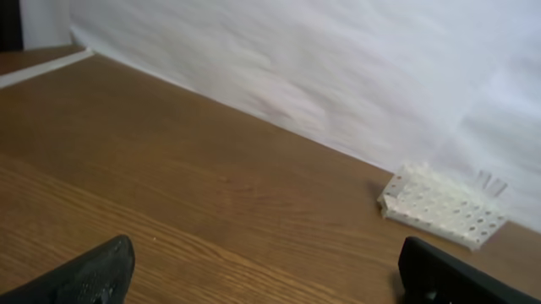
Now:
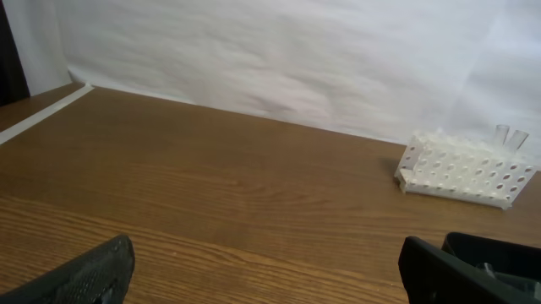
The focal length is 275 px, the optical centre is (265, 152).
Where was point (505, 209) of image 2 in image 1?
[473, 250]
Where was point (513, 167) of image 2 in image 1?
[488, 213]
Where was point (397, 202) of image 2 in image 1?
[377, 226]
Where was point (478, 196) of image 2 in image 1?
[452, 234]
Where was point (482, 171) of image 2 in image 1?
[459, 210]
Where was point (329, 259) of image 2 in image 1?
[305, 270]
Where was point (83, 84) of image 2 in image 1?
[83, 48]
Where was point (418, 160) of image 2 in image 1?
[403, 189]
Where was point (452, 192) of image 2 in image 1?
[429, 225]
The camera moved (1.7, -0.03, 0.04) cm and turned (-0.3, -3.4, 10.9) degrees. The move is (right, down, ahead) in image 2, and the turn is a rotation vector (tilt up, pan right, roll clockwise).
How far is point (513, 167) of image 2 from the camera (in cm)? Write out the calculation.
Same point in image 1: (488, 213)
Lens distortion: small
Without the rotation = (488, 213) rotated by (0.3, 3.4, -10.9) degrees = (524, 168)
Shift in x = 524 − 513 = 11 px
Pixels from centre = 524 − 265 = 259 px
Depth = (focal length × move right − pixels from centre × move ahead) / shift = (275 × 1.7 − 259 × 0.04) / 11 = (467.5 − 10.36) / 11 = 457.14 / 11 = 41.6 cm
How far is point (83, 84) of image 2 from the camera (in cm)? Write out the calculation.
Same point in image 1: (83, 48)
Lens distortion: small
Without the rotation = (83, 48) rotated by (0.3, 3.4, -10.9) degrees = (90, 84)
Shift in x = 90 − 83 = 7 px, too small to triangulate
Depth ≈ 66.3 cm
